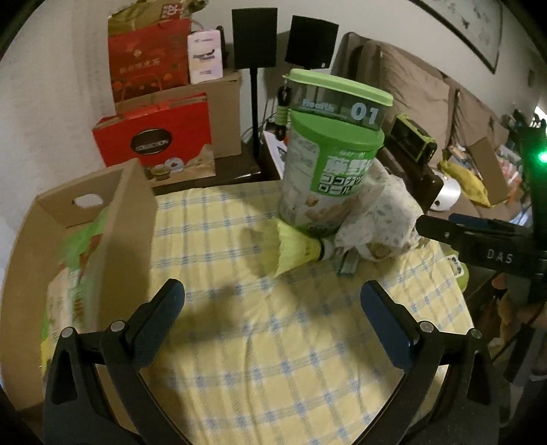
Given the yellow shuttlecock at (297, 248) and pixel (362, 138), return the one farther from the camera.
Answer: yellow shuttlecock at (297, 248)
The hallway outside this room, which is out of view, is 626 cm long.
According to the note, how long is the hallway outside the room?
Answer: The hallway is 626 cm long.
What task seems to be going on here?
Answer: Sorting or packing items on a table
The green-lidded canister at (328, 178) is how far from the cardboard box at (113, 226)? [centimeters]
Answer: 20.4
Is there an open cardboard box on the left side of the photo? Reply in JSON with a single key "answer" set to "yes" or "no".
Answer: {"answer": "yes"}
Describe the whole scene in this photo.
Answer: A table with a pale yellow checked cloth holds a tall clear container with green lids, a yellow cone-shaped item and a crumpled, see-through plastic bag, with an open cardboard box at the left. Two dark gripper fingers reach in from the bottom of the view, and another dark device with a green light is at the right. Behind the table are more boxes, two dark panels and a sofa with cushions.
